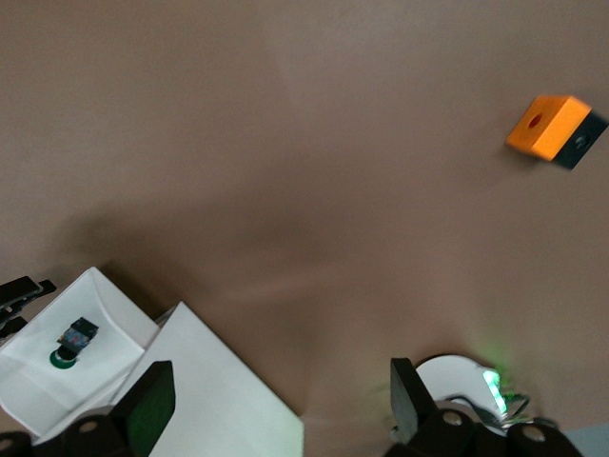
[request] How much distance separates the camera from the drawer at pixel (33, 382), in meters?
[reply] The drawer at pixel (33, 382) sits about 0.614 meters away.
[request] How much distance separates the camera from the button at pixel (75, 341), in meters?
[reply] The button at pixel (75, 341) sits about 0.573 meters away.
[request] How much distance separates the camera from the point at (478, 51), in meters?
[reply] The point at (478, 51) sits about 0.499 meters away.
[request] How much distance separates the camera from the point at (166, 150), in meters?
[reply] The point at (166, 150) sits about 0.564 meters away.
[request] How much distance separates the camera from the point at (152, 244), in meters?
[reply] The point at (152, 244) sits about 0.618 meters away.
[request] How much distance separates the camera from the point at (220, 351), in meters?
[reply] The point at (220, 351) sits about 0.651 meters away.
